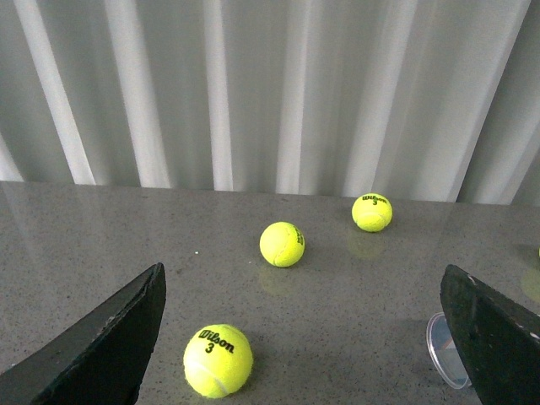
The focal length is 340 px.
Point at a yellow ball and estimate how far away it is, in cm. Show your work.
Position in the image: (218, 356)
Opposite edges: (184, 365), (252, 356)
Size in pixels = sqrt((252 - 184)^2 + (365 - 356)^2) = 69 px
True size ≈ 6.7 cm
Distance from the camera = focal length * true size / size in pixels = 340 * 6.7 / 69 = 33.0 cm
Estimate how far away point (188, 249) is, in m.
0.535
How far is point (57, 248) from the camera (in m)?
0.523
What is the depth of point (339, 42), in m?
0.567
